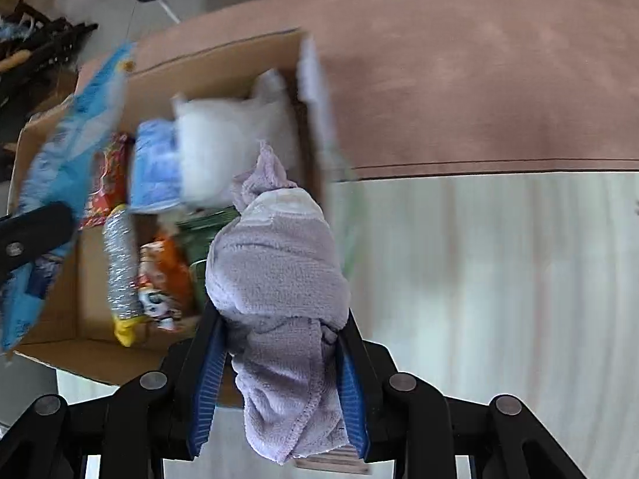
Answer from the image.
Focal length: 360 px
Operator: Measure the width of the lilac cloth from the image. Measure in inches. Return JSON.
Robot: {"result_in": 1.5}
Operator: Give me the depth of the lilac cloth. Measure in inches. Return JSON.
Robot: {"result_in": 4.0}
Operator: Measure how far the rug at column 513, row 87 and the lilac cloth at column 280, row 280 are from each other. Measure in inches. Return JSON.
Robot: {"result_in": 12.3}
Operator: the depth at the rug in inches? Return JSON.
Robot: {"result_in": 10.6}
